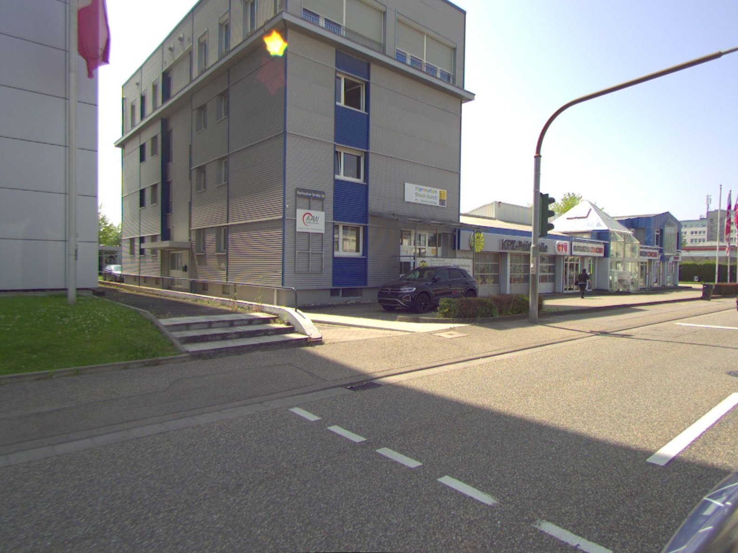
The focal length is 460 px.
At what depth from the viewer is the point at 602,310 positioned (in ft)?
53.3

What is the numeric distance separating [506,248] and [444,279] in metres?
10.8

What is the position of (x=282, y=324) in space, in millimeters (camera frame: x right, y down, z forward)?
(-1643, 869, 8626)

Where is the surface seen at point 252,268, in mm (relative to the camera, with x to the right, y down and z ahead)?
(-4634, -303, 18005)

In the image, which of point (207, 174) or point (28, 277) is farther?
point (207, 174)

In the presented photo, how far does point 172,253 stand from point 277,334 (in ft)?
69.7

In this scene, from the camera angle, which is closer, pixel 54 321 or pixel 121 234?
pixel 54 321

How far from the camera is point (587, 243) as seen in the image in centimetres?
3239

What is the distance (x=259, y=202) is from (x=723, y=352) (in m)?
14.5

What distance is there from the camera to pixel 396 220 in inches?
794

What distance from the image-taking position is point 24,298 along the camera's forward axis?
963 centimetres

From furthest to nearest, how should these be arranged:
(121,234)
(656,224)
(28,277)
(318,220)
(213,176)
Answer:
1. (656,224)
2. (121,234)
3. (213,176)
4. (318,220)
5. (28,277)

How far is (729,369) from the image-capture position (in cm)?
743

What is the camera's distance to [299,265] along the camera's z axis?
16.8 meters

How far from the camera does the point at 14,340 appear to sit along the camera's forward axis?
20.2 feet

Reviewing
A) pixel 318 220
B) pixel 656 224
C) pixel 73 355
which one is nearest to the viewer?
pixel 73 355

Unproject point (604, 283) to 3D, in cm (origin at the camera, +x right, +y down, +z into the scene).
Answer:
(1770, 49, 3531)

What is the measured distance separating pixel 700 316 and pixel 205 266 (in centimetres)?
1982

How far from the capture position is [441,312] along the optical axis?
12.1 m

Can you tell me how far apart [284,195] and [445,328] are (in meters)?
8.37

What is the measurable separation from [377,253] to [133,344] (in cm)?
1357

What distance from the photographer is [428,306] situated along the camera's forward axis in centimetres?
1559

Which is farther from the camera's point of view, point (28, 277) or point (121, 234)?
point (121, 234)
